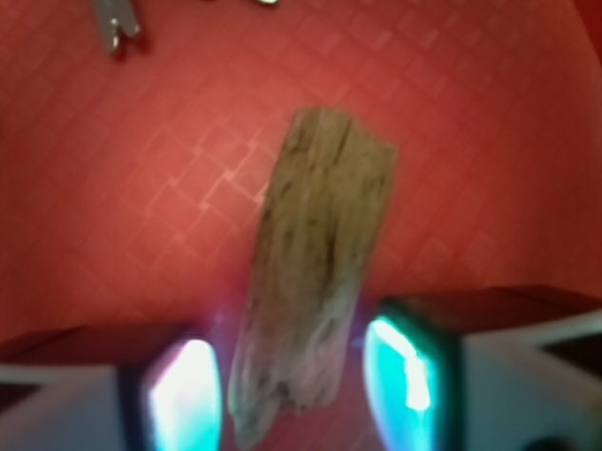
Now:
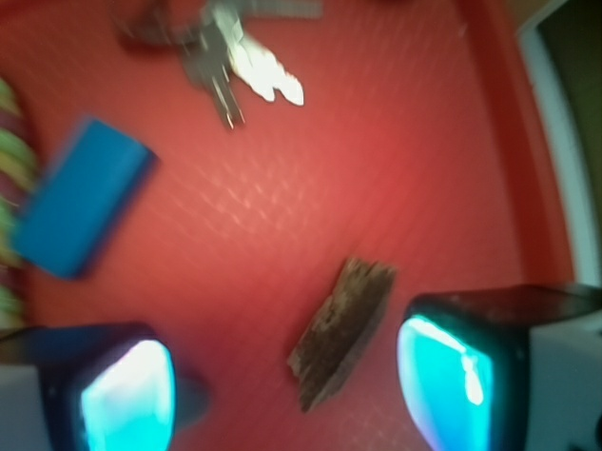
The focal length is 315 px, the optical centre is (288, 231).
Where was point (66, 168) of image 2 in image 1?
out of view
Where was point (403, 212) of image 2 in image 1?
[469, 240]
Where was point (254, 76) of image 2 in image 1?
out of view
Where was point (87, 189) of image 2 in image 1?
out of view
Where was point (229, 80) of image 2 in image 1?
out of view
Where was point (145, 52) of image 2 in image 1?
out of view
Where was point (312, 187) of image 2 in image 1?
hidden
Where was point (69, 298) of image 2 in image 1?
out of view
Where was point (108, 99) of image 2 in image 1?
out of view
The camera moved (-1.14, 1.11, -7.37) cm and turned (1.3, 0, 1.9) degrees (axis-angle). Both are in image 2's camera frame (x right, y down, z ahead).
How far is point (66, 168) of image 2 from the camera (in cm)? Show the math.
In image 1: out of view, so can't triangulate
Estimated depth ≈ 12.1 cm
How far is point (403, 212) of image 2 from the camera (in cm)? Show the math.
In image 1: (469, 240)
Lens distortion: small
Corrected for the turn = (469, 240) rotated by (-1.3, 0, -1.9) degrees = (469, 241)
Disparity in x = 469 - 403 = 66 px
Pixels from centre = 469 - 288 = 181 px
Depth = (focal length · move right - pixels from centre · move ahead) / disparity = (315 · (-1.14) - 181 · (-7.37)) / 66 = (-359.1 - (-1333.97)) / 66 = 974.87 / 66 = 14.8 cm
